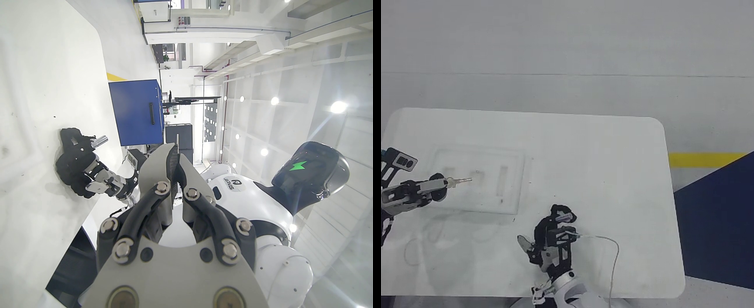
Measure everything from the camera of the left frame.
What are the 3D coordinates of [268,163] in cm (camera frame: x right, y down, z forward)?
(316.4, 24.8, 481.0)

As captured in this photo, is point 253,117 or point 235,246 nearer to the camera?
point 235,246

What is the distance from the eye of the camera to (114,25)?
7.460 ft

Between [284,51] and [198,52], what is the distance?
3.525m

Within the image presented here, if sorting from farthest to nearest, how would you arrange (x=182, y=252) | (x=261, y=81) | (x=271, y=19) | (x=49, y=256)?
(x=261, y=81) > (x=271, y=19) > (x=49, y=256) > (x=182, y=252)

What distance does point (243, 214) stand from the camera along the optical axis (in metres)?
0.393

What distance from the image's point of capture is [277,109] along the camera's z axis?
4.377 m

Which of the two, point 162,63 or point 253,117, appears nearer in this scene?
point 253,117

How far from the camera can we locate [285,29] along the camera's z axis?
146.84 inches

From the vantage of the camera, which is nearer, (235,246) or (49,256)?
(235,246)

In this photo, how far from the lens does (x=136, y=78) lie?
3.434m

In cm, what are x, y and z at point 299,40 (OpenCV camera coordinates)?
(329.3, -313.2, 339.6)

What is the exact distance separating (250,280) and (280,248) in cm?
38.7

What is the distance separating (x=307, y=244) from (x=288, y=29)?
20.075 feet

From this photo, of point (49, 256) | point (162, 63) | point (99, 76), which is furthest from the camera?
point (162, 63)

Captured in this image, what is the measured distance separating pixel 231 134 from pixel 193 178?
7.022 m

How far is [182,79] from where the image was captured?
258.59 inches

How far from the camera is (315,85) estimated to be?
3322 mm

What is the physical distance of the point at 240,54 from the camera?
5.515 metres

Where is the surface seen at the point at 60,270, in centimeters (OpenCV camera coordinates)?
(-54.6, 52.4, 58.1)

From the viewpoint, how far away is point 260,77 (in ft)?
16.203

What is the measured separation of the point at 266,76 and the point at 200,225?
246.61 inches

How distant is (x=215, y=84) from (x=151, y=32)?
3.910 m
